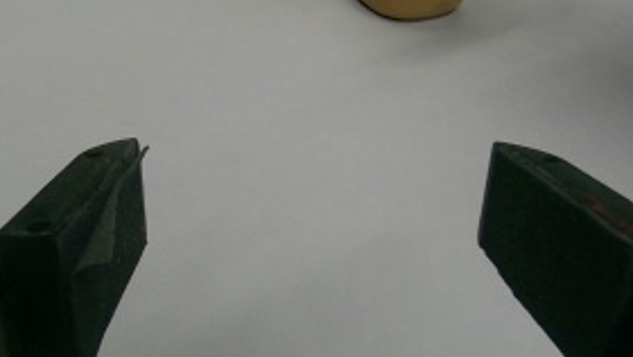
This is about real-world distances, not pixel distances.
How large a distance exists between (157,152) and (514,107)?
199 mm

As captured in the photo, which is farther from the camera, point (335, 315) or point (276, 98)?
point (276, 98)

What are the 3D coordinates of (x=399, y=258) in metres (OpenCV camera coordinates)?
(0.032, 0.031, 0.200)

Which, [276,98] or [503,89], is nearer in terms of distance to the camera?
[276,98]

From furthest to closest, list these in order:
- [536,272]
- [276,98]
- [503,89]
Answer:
[503,89] > [276,98] > [536,272]

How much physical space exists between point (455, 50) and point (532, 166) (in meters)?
0.245

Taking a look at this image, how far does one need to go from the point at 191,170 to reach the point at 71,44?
113 mm

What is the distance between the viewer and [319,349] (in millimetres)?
167

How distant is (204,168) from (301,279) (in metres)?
0.065

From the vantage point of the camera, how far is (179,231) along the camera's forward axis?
18.6cm

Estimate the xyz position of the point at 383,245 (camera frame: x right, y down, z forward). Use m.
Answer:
(0.026, 0.026, 0.203)

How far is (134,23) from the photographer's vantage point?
0.899ft

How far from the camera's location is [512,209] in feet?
0.317

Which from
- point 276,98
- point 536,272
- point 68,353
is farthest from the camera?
point 276,98

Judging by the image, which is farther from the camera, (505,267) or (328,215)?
(328,215)

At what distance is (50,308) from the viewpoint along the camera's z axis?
0.066 metres

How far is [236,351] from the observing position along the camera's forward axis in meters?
0.161

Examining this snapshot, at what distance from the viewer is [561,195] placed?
0.276ft

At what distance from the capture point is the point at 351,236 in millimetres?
202

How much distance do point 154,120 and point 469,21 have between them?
237mm

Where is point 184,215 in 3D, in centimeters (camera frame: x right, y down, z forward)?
(-5.3, 1.5, 19.1)

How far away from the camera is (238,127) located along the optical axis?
23.1 cm

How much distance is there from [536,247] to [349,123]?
166 mm
